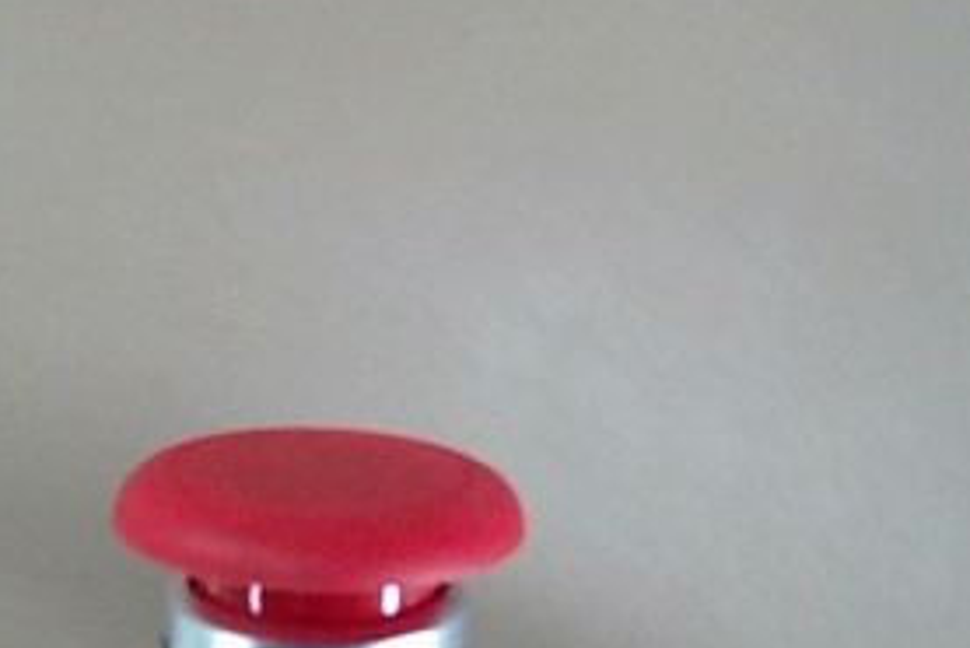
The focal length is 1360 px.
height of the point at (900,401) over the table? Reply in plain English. Relative to the table, the height of the point at (900,401) is 0 mm.
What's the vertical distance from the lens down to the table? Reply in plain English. The lens's height over the table is 424 mm.
